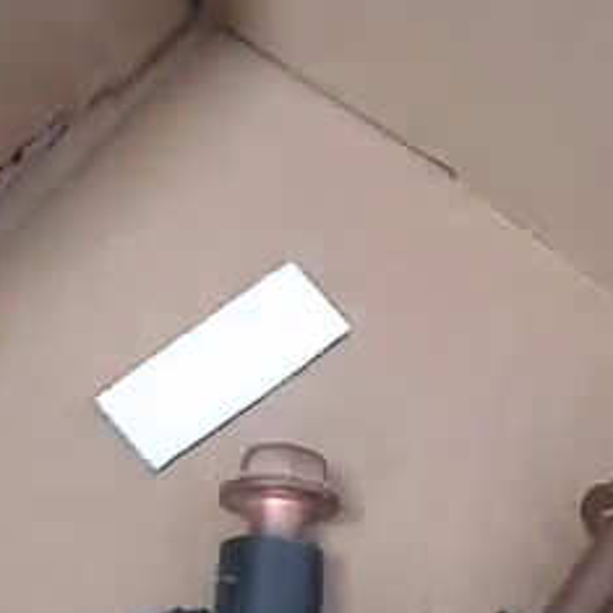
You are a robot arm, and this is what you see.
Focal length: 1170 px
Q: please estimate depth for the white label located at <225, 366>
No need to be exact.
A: Approximately 22 cm.
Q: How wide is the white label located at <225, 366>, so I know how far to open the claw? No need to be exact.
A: Approximately 2 cm.
